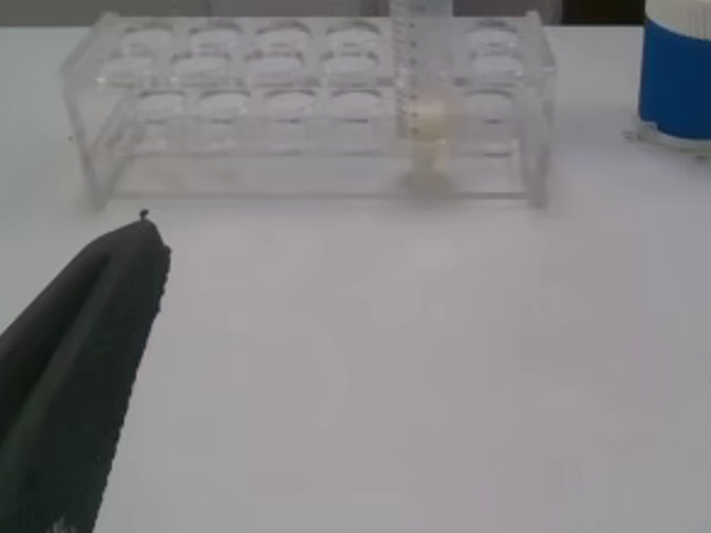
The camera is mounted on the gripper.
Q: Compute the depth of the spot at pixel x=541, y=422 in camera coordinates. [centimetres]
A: 29.3
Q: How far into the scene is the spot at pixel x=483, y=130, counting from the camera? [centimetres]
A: 40.1
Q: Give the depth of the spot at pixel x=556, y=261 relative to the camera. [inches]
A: 14.6
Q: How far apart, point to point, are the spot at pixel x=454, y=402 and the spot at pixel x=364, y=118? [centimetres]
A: 15.7
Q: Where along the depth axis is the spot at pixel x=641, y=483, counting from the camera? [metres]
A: 0.270
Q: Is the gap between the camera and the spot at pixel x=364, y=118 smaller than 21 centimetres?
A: No.
